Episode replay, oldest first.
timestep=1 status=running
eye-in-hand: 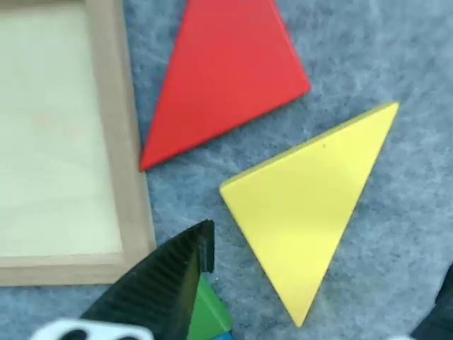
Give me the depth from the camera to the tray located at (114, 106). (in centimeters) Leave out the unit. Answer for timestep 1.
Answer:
11.2
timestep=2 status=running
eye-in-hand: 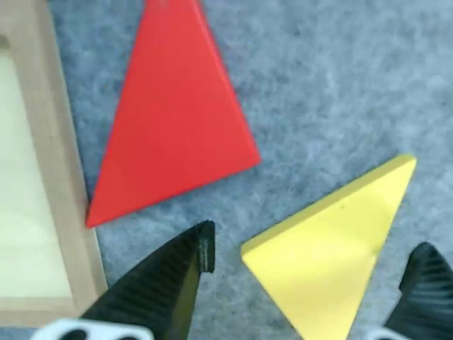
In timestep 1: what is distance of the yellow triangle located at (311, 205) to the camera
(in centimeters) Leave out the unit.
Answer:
11.5
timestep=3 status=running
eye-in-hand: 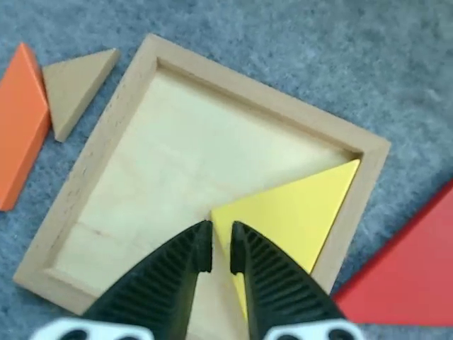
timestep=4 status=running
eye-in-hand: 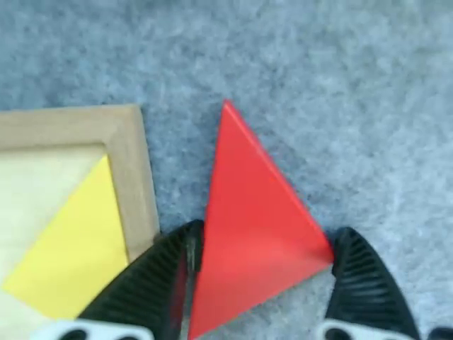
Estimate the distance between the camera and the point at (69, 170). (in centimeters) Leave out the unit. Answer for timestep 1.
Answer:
12.7
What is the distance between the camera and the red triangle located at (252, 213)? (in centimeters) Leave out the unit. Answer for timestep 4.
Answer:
10.3
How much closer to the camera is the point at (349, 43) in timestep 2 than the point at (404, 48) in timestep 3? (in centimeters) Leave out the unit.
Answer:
5.8
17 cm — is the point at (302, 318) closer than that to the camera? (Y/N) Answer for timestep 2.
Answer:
Y
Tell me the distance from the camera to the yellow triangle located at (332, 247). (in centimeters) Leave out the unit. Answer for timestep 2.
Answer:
11.6
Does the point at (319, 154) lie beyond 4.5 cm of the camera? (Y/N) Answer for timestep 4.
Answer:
Y
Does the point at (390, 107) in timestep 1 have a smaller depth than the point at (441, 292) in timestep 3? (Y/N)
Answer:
Y
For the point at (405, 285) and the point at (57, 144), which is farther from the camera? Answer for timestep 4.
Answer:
point at (405, 285)
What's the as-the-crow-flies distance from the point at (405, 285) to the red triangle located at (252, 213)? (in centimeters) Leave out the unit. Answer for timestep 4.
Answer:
7.2
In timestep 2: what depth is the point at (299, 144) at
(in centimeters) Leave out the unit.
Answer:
11.1
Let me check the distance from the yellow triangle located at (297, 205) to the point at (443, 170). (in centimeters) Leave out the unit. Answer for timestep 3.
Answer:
7.3
